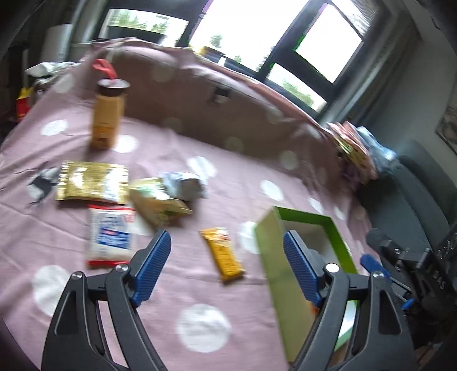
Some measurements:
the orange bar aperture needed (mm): 36
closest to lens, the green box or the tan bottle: tan bottle
